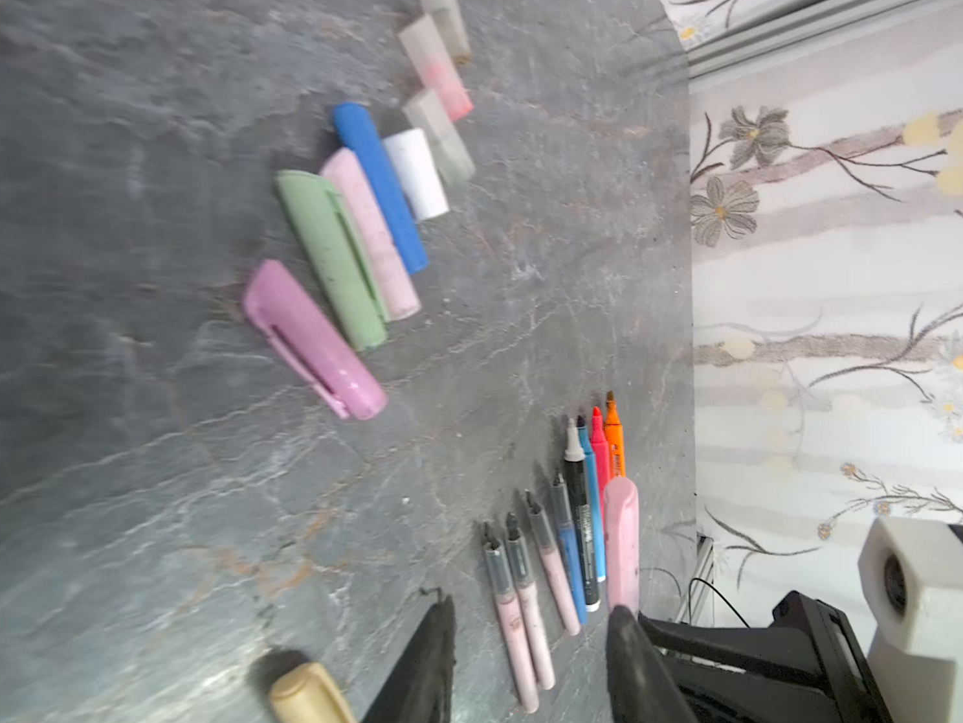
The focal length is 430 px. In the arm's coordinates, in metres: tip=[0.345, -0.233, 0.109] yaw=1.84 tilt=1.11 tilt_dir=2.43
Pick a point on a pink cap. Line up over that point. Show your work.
Pink cap: at (343, 172)
Spot straight below the gripper: (287, 548)
Error right in the picture ≈ 0.008 m
Error up in the picture ≈ 0.117 m
Picture right, in the arm's axes = (cos(yaw), sin(yaw)) = (cos(1.84), sin(1.84)) = (-0.266, 0.964)
Picture up, in the arm's axes = (-sin(yaw), cos(yaw)) = (-0.964, -0.266)
Move = error right × picture right + error up × picture up = 0.008 × (-0.266, 0.964) + 0.117 × (-0.964, -0.266) = (-0.115, -0.023) m
Target = tip + move = (0.345, -0.233) + (-0.115, -0.023) = (0.230, -0.256) m
Distance to move = √((-0.115)² + (-0.023)²) = 0.117 m
Lined up before moving (within 0.02 m)? 0.117 ≥ 0.02, so no
